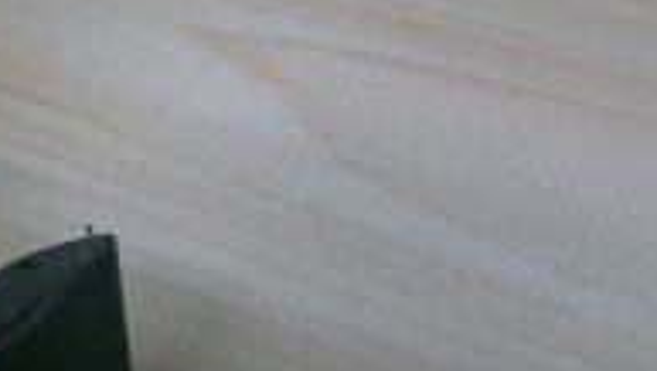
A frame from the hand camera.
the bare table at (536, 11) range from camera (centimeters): 12.6
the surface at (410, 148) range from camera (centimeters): 11.5
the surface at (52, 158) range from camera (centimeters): 12.1
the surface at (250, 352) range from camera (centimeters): 10.1
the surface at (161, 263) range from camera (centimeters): 10.9
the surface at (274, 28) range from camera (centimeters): 12.9
